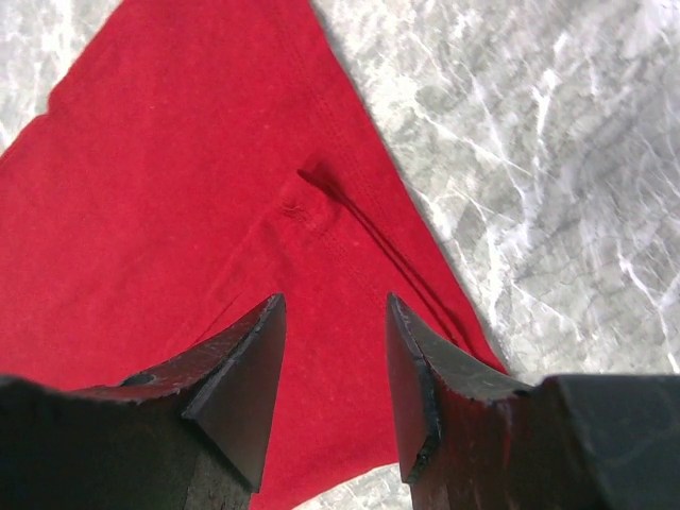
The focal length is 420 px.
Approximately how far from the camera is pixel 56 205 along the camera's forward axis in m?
0.327

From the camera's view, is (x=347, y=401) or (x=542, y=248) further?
(x=347, y=401)

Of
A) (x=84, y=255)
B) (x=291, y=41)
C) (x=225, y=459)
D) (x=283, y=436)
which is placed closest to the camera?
(x=225, y=459)

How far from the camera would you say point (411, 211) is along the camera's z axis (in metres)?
0.215

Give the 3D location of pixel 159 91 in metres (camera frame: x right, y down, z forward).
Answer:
(-0.121, -0.104, 0.267)

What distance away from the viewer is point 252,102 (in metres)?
0.243

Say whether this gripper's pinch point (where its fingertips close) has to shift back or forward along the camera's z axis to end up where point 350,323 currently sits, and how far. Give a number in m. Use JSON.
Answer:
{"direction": "forward", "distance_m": 0.091}

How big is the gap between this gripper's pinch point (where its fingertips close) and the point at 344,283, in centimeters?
8.7

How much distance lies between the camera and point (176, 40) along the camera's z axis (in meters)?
0.255

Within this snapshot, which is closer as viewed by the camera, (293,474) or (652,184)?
(652,184)

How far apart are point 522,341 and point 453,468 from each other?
0.163m

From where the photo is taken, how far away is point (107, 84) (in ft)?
0.925

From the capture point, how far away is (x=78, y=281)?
33.2 centimetres

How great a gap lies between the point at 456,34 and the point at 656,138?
0.097 m

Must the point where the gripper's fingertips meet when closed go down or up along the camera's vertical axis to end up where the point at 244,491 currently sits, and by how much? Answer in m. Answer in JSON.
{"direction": "down", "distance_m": 0.036}

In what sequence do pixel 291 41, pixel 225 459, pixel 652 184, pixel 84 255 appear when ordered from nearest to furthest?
pixel 225 459 → pixel 652 184 → pixel 291 41 → pixel 84 255

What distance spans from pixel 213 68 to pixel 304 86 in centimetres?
6.4

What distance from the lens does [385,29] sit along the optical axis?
0.207 metres

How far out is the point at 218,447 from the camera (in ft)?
0.248

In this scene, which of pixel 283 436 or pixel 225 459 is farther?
pixel 283 436

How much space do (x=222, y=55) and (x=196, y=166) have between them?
0.225 ft

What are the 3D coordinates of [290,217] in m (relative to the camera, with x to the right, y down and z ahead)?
(-0.032, -0.020, 0.235)

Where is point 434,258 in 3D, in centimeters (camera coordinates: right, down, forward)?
(4.4, 0.3, 21.5)

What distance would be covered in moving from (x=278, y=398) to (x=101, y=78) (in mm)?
248

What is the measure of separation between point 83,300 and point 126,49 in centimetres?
19.5

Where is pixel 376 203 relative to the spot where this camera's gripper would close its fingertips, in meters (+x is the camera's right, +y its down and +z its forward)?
(0.020, -0.045, 0.073)

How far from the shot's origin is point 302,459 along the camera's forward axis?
10.60 inches
